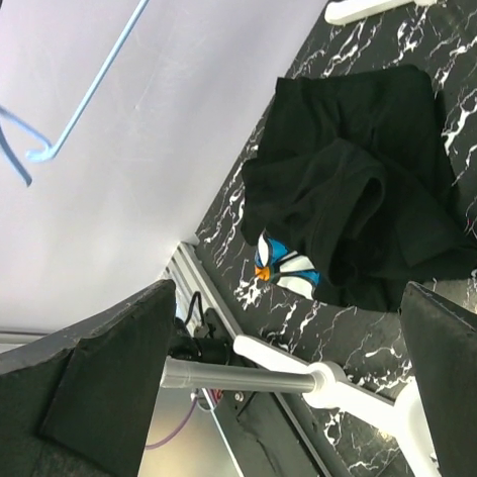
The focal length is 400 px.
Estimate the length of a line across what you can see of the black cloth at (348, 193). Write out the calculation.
True span ≈ 29.0 cm
Edge pixels: (245, 204), (453, 182)
Span in pixels = √((453 − 245)² + (204 − 182)²) = 209 px
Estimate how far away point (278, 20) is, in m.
0.731
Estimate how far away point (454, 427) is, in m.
0.101
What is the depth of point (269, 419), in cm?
58.7
